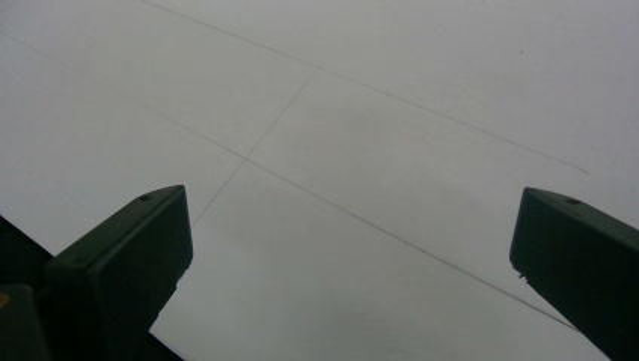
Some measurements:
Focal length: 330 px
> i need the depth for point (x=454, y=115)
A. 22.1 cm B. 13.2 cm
A.
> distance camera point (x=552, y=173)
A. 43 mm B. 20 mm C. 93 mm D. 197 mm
D.
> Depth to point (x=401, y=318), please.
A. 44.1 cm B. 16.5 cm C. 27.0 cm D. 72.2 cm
B.
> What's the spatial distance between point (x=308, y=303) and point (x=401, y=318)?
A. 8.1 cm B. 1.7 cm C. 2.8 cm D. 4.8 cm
D.
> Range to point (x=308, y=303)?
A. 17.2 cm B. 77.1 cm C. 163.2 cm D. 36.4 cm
A.
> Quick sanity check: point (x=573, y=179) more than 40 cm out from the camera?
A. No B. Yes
A.
